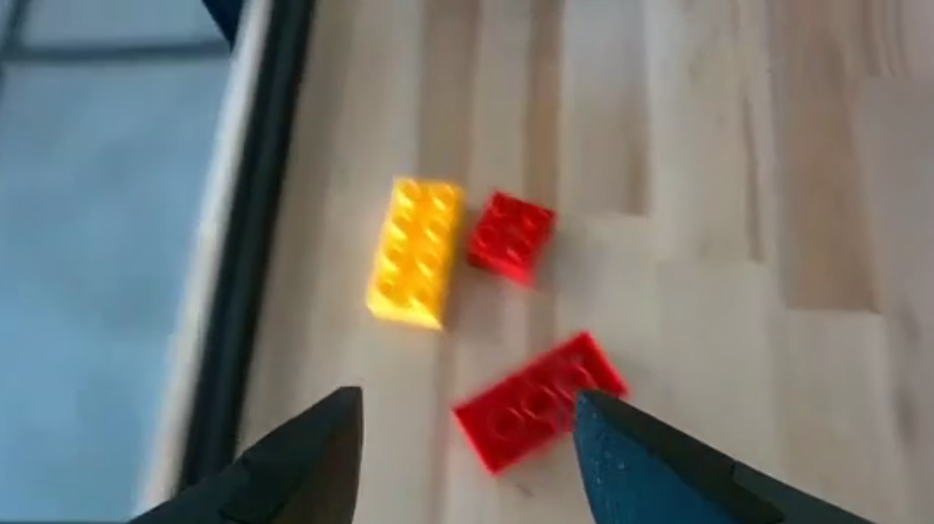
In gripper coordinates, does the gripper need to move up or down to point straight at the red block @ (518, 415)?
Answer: down
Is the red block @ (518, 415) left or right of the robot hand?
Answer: right
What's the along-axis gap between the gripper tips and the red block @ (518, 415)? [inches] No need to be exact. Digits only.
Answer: 4
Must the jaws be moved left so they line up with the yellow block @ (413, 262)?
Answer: yes
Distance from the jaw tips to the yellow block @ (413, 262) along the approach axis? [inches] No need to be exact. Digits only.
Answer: 6
